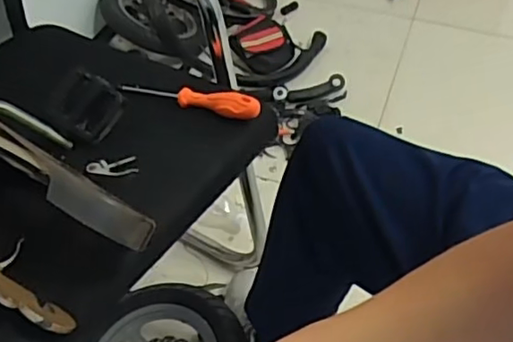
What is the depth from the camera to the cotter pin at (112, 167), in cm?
70.0
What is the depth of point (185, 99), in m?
0.772
